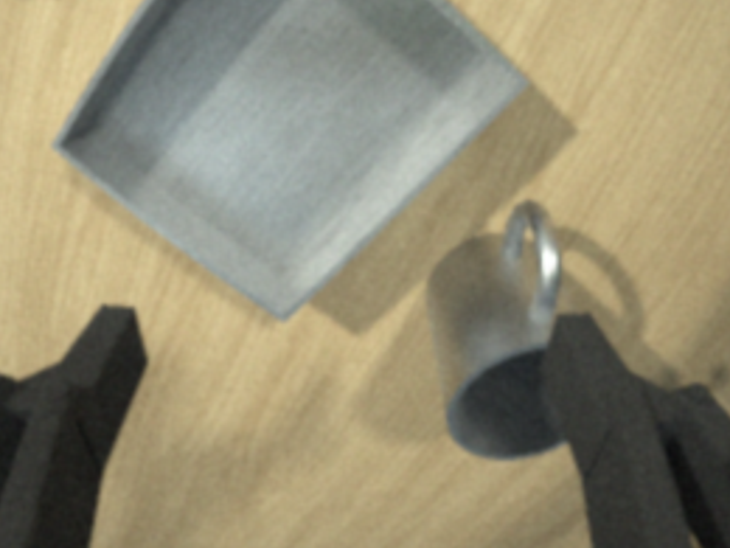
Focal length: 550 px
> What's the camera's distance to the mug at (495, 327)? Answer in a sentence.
The distance between the camera and the mug at (495, 327) comes out to 21.6 cm.
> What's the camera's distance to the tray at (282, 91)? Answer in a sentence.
The distance between the camera and the tray at (282, 91) comes out to 23.0 cm.
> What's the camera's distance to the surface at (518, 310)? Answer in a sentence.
The distance between the camera and the surface at (518, 310) comes out to 21.9 cm.
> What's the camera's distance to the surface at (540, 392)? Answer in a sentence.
The distance between the camera and the surface at (540, 392) comes out to 26.4 cm.
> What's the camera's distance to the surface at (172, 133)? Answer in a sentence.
The distance between the camera and the surface at (172, 133) comes out to 23.9 cm.
